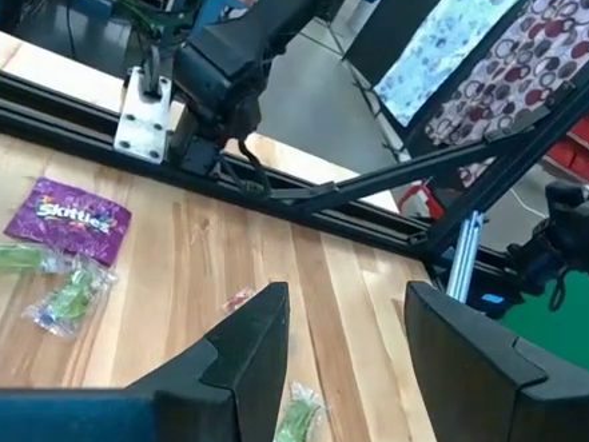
Input: I'd like the distance from the camera to the surface at (505, 167).
(a) 15 centimeters
(b) 101 centimeters
(c) 28 centimeters
(d) 54 centimeters
Output: d
Input: Which would the camera see as farther away: the surface at (522, 36) or the surface at (115, 35)?
(a) the surface at (115, 35)
(b) the surface at (522, 36)
Output: b
Input: I'd like the distance from the camera to the surface at (486, 99).
(a) 117 centimeters
(b) 489 centimeters
(c) 189 centimeters
(d) 304 centimeters
Output: d
Input: Looking at this photo, is the surface at (20, 52) or the surface at (375, 379) farther from where the picture was taken?
(a) the surface at (375, 379)
(b) the surface at (20, 52)
Output: b
Input: Find the distance between the surface at (88, 132) and the surface at (115, 35).
(a) 333 centimeters
(b) 229 centimeters
Output: b
Input: How far is the surface at (88, 132) from where the picture was taken?
(a) 21 centimeters
(b) 67 centimeters
(c) 31 centimeters
(d) 45 centimeters
Output: d
